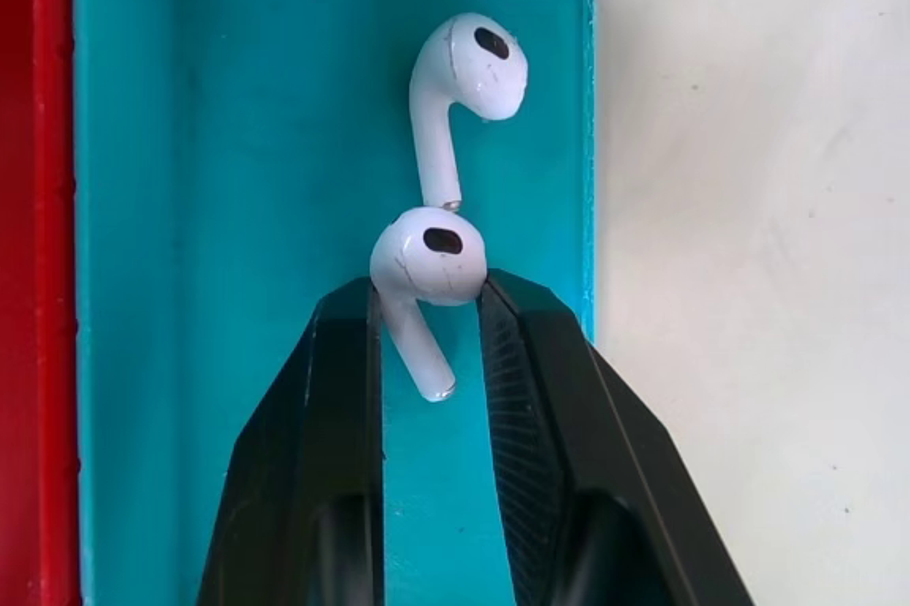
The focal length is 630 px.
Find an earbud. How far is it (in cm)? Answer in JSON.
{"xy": [427, 258], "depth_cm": 9.3}
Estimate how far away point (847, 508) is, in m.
0.142
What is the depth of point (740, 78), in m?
0.136
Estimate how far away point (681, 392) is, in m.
0.137
